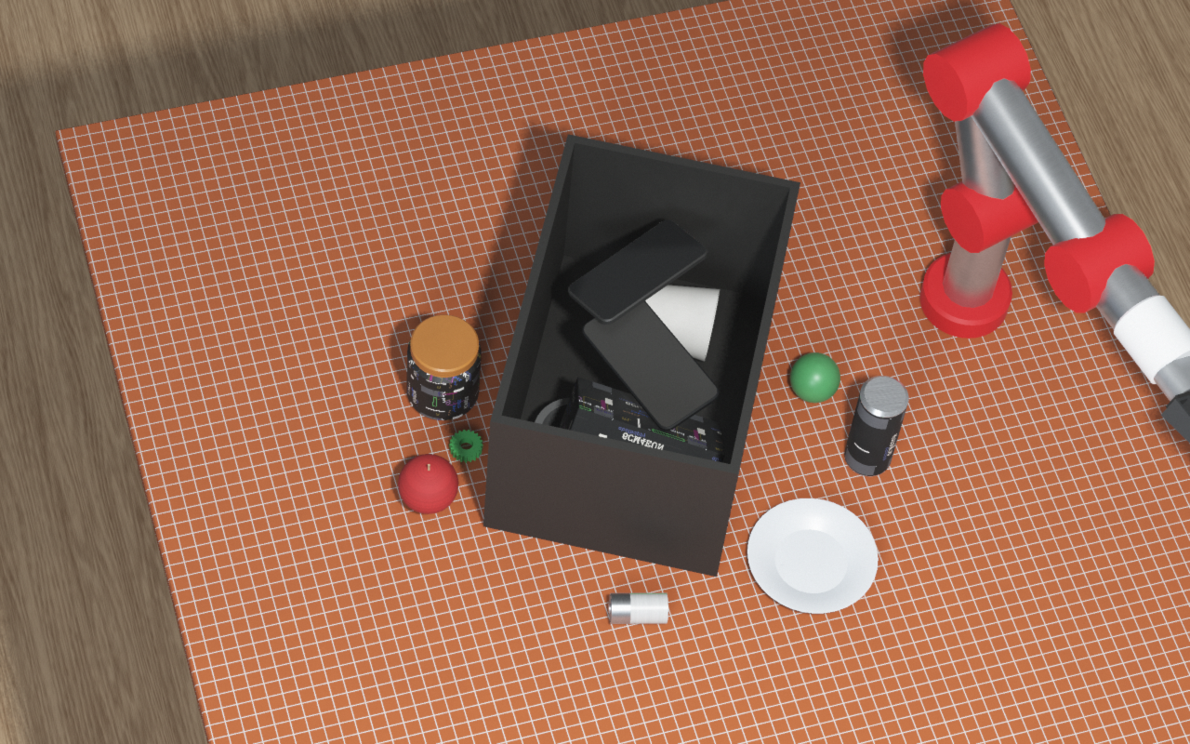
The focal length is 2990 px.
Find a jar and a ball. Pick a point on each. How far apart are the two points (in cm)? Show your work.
Jar: at (443, 367), depth ~ 324.1 cm
Ball: at (814, 378), depth ~ 332.7 cm
Offset in the image plane ~ 40.9 cm
Depth offset = 332.7 - 324.1 = 8.6 cm
Distance = sqrt(offset in the image plane**2 + depth offset**2) = sqrt(40.9**2 + 8.6**2) = 41.8 cm
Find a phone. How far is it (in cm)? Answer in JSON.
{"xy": [637, 272], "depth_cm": 325.8}
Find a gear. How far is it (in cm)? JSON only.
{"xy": [466, 453], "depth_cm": 329.3}
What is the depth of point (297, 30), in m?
4.73
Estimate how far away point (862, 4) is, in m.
3.69
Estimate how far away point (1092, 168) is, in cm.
468.8
